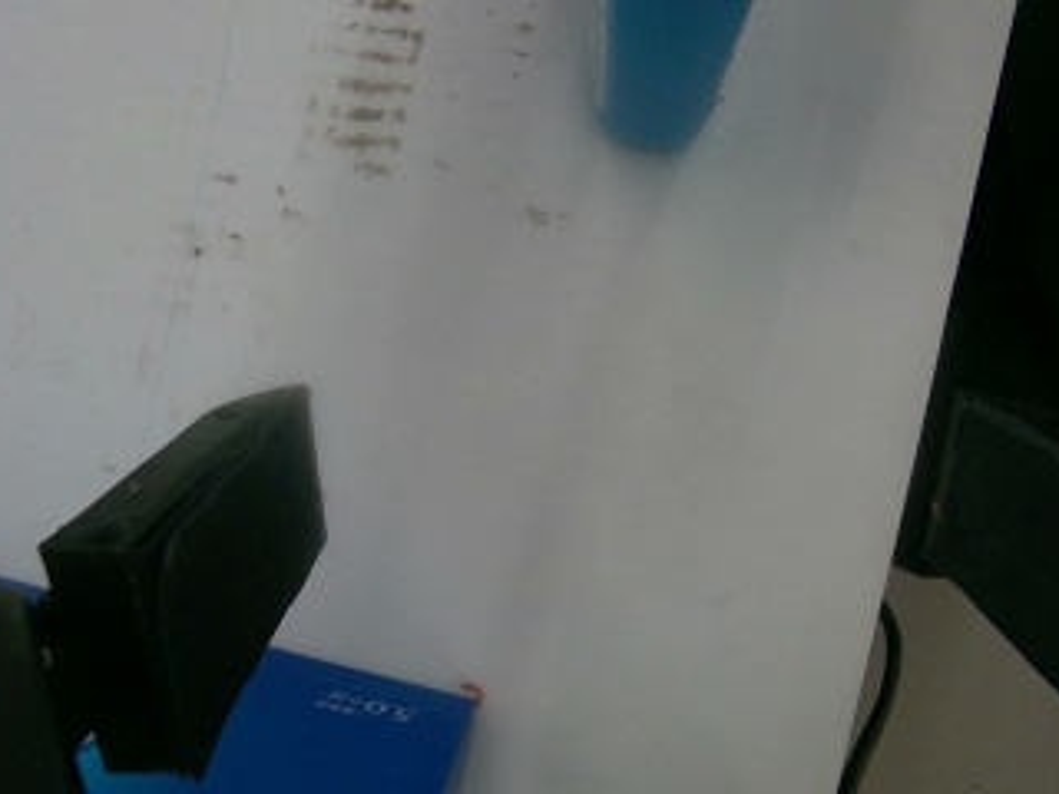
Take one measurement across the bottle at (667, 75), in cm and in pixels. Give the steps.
Physical span ≈ 3.8 cm
Endpoints: (602, 71), (721, 79)
Apparent span = √((721 - 602)² + (79 - 71)²) = 119 px
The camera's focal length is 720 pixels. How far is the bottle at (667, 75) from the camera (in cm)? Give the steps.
Depth = focal length · physical span / apparent span = 720 · 3.8 / 119 = 23.0 cm
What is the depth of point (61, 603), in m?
0.062
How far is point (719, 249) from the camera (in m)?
0.279
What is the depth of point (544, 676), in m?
0.279
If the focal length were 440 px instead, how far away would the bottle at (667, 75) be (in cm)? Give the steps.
Depth = focal length · physical span / apparent span = 440 · 3.8 / 119 = 14.1 cm
